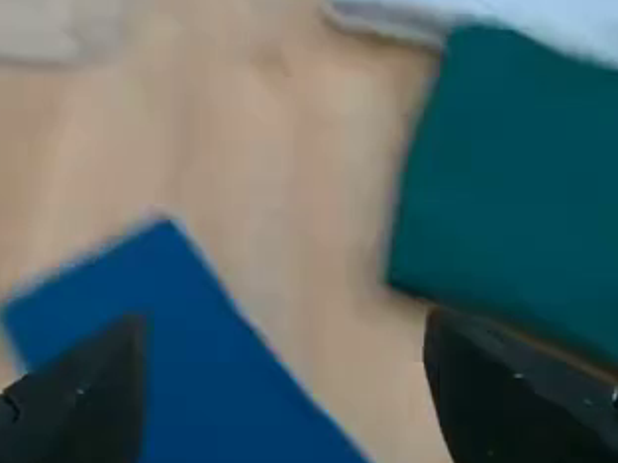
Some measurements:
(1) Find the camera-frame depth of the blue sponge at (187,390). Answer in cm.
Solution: 19
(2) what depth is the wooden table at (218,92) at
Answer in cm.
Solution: 27
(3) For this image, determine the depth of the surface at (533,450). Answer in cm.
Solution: 8
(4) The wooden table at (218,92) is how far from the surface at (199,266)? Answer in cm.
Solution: 9
